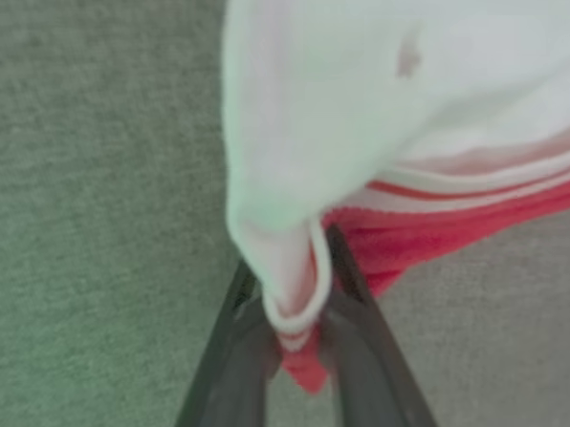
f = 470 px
Operator: i need the depth for the white sleeve at pixel (503, 3)
Reply in plain English.
Robot: From the viewpoint of this photo, the white sleeve at pixel (503, 3) is 0.069 metres away.
Operator: Which of the point at (146, 320) or the point at (386, 5) is the shorter distance from the camera? Reply in plain English.
Robot: Of the point at (146, 320) and the point at (386, 5), nearest the camera position is the point at (386, 5).
Operator: the point at (361, 257) further from lens than the point at (74, 203)
(yes/no)
Robot: yes
Operator: depth of the point at (121, 286)
Reply in plain English.
Robot: From where the picture was taken, the point at (121, 286) is about 0.085 metres away.
Operator: Distance of the point at (267, 193) from the lens? Reply in plain English.
Robot: The distance from the camera to the point at (267, 193) is 0.080 metres.
